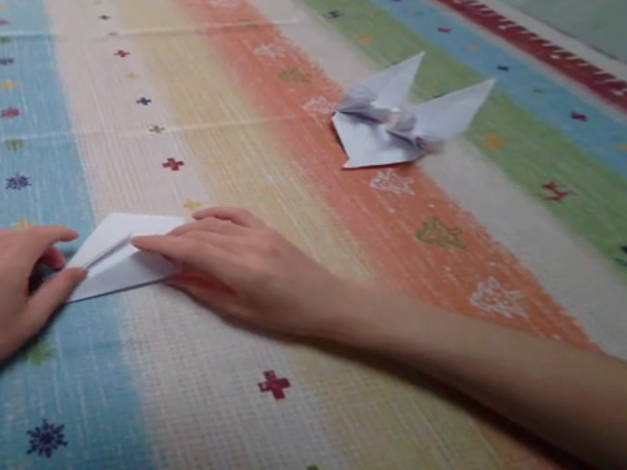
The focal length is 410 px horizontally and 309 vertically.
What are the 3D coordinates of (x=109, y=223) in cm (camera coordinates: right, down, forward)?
(-15.7, -0.6, 31.8)

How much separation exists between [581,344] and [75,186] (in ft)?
1.347

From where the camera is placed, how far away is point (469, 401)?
36.8 centimetres

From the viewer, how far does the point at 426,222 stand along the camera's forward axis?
0.445 meters

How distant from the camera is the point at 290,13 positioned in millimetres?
600

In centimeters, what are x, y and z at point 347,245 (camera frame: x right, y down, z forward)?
(2.4, 1.0, 40.0)

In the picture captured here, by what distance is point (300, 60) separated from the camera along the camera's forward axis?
536 millimetres

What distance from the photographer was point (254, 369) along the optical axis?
31.7cm

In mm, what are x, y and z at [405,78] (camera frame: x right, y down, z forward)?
(92, -208, 465)

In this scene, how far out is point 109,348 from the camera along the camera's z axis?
277mm

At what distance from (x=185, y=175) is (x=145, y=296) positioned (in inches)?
5.90

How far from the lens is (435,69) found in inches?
24.40

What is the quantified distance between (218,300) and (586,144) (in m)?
0.486

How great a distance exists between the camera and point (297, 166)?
0.429 metres

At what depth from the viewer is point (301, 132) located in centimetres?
45.7
